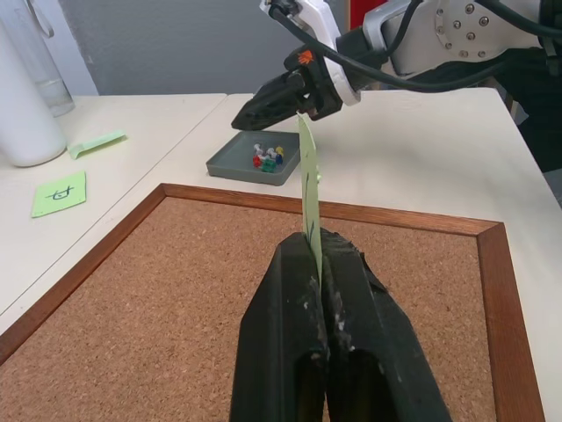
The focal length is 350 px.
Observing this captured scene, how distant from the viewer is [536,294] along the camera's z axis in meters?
0.20

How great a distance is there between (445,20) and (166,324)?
10.65 inches

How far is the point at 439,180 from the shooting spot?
310 mm

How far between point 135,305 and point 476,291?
0.21 m

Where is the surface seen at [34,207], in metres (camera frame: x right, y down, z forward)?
(-0.265, -0.006, 0.366)

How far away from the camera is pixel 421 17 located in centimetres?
24.1

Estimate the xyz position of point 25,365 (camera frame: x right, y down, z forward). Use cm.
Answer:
(-14.9, 8.8, 19.9)

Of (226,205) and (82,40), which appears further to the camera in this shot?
(82,40)

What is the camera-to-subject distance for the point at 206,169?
1.265ft

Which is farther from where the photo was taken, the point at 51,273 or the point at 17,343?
the point at 51,273

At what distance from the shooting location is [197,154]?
420mm

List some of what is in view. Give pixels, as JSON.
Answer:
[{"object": "note", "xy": [307, 185]}]

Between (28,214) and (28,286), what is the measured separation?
125 mm

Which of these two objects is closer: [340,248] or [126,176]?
[340,248]

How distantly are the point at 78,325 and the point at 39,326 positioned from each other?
0.03 metres

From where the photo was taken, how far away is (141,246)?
0.27 m

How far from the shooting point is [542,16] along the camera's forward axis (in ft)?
0.67

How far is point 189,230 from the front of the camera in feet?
0.92
